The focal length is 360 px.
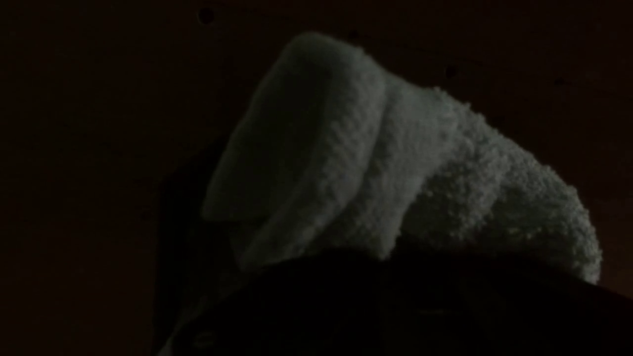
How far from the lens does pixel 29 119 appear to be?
0.219 metres

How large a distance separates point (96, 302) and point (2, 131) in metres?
0.124

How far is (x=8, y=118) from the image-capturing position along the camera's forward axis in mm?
217

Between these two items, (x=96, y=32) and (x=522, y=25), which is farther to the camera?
(x=522, y=25)

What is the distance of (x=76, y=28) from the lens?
0.690 ft

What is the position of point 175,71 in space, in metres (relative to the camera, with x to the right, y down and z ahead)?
(-0.087, -0.066, 0.221)

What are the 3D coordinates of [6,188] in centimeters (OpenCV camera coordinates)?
(-19.5, 0.5, 22.7)

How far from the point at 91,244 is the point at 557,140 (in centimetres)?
33.0

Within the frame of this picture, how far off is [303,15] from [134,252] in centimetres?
19.1

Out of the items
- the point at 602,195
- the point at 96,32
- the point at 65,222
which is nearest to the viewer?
the point at 96,32

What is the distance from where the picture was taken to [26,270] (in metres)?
0.241

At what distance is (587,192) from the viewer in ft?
0.897

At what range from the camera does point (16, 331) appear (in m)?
0.250

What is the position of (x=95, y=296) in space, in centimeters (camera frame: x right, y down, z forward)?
(-15.3, 8.1, 25.0)

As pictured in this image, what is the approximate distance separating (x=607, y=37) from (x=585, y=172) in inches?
3.69

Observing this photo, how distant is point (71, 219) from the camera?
0.236 metres

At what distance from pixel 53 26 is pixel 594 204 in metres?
0.384

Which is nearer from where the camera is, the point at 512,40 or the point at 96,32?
the point at 96,32

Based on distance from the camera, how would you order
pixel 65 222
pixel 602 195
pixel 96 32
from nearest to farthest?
1. pixel 96 32
2. pixel 65 222
3. pixel 602 195

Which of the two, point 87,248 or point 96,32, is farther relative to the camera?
point 87,248

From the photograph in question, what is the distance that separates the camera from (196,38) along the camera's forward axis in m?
0.218

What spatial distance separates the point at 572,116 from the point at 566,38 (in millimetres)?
54

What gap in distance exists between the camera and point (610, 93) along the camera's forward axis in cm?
25.5
